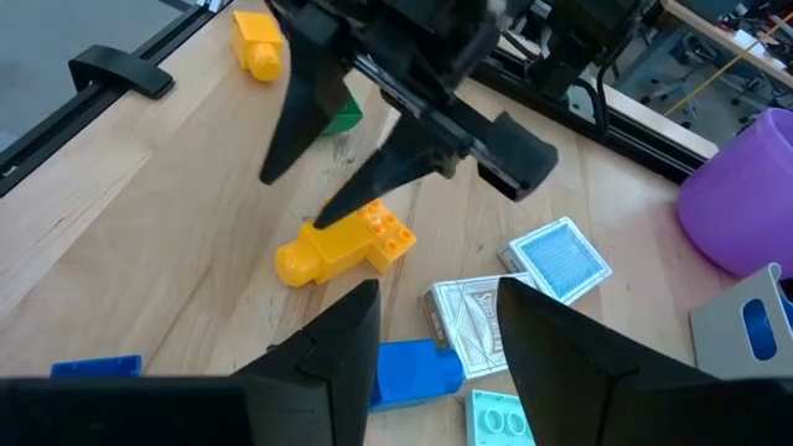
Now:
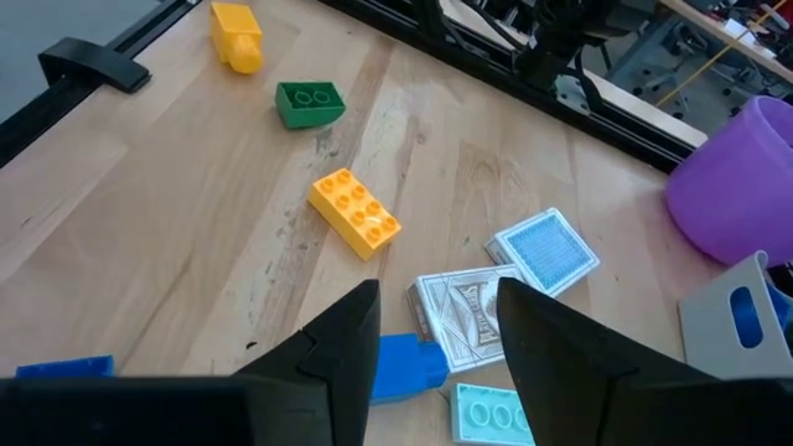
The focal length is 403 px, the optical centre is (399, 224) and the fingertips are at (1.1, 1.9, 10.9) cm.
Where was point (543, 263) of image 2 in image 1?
[556, 271]
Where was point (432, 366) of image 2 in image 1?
[448, 372]
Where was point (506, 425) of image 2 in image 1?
[520, 432]
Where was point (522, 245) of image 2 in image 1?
[535, 254]
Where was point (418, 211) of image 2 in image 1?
[432, 219]
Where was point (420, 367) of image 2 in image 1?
[435, 372]
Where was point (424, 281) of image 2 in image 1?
[440, 288]
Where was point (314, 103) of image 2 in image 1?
[332, 110]
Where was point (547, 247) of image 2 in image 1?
[559, 255]
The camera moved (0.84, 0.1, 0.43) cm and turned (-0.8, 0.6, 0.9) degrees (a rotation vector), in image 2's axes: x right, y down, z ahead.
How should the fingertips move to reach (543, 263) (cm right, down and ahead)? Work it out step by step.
Match in image 1: (556, 271)
Lens distortion: small
Corrected for the turn = (556, 271) rotated by (0.8, -0.6, -0.9) degrees = (552, 263)
Shift in x = 552 − 543 = 9 px, too small to triangulate
Estimated depth ≈ 32.4 cm
Right of the camera = (x − centre x) × depth ÷ focal length = (543 − 399) × 32.4 ÷ 403 = 11.6 cm
Down from the camera = (y − centre y) × depth ÷ focal length = (263 − 224) × 32.4 ÷ 403 = 3.1 cm
Offset = (right, down, depth) − fingertips = (11.6, 3.1, 32.4) − (1.1, 1.9, 10.9) = (10.5, 1.2, 21.5) cm
Between the fingers? no
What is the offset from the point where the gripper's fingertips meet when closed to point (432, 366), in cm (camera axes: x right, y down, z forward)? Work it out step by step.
Match in image 1: (448, 372)
Lens distortion: small
Corrected for the turn = (448, 372) rotated by (0.8, -0.6, -0.9) degrees = (446, 365)
Shift in x = 446 − 432 = 14 px
Pixels from centre = 446 − 399 = 47 px
Depth = (focal length × move right − pixels from centre × move ahead) ÷ shift = (403 × 0.84 − 47 × 0.43) ÷ 14 = (338.52 − 20.21) ÷ 14 = 318.31 ÷ 14 = 22.7 cm
Right of the camera = (x − centre x) × depth ÷ focal length = (432 − 399) × 22.7 ÷ 403 = 1.9 cm
Down from the camera = (y − centre y) × depth ÷ focal length = (366 − 224) × 22.7 ÷ 403 = 8.0 cm
Offset = (right, down, depth) − fingertips = (1.9, 8.0, 22.7) − (1.1, 1.9, 10.9) = (0.8, 6.1, 11.8) cm
Between the fingers? no
